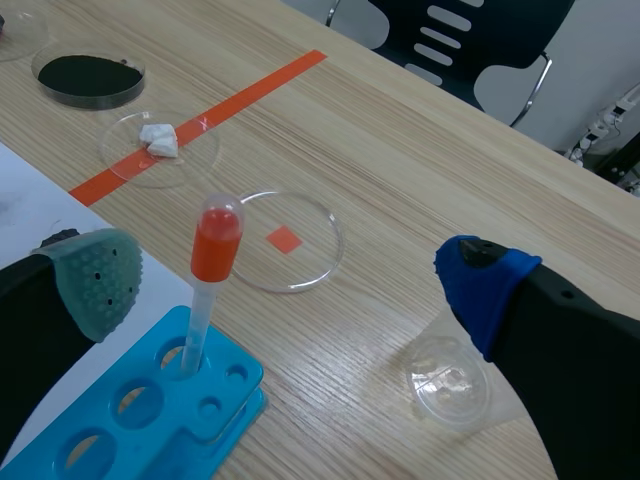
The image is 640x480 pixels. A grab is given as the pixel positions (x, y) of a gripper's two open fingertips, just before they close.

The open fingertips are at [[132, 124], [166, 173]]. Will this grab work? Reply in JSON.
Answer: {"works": true}

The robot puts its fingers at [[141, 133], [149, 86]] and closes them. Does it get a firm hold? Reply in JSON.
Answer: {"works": false, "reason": "finger_hits_object"}

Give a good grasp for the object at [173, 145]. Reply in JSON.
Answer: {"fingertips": [[109, 143], [204, 138]]}

